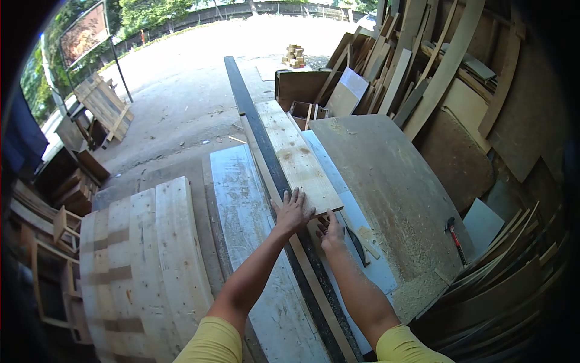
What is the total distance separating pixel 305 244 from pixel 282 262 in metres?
0.10

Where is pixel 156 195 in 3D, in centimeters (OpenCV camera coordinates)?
(-47.4, 3.9, 55.0)

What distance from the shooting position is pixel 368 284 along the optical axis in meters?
0.36

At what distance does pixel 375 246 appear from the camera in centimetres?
58.9

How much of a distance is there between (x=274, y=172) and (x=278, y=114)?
0.40 meters

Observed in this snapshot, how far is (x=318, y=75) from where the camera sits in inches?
65.79

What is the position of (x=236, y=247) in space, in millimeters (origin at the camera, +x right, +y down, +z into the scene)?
(-168, 199, 558)

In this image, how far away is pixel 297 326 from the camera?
1.445 ft

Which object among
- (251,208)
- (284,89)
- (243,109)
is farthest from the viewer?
(284,89)

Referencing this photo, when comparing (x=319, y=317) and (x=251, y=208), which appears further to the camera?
(x=251, y=208)

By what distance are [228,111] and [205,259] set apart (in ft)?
6.83

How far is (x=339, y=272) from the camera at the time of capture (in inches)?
15.97

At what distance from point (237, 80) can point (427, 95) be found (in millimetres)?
1410

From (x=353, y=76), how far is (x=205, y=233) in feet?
5.54

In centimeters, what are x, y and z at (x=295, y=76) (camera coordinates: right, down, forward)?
(5.5, -104.0, 160.5)

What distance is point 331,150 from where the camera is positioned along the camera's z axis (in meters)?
0.82

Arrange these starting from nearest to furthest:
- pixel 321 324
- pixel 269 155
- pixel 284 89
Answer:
pixel 321 324, pixel 269 155, pixel 284 89

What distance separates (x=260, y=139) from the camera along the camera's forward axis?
790 millimetres

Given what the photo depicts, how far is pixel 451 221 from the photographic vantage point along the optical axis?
25.34 inches

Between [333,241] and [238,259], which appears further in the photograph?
[238,259]

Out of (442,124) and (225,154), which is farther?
(442,124)

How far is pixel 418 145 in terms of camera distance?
1.18m

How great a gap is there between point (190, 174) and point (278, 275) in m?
0.51
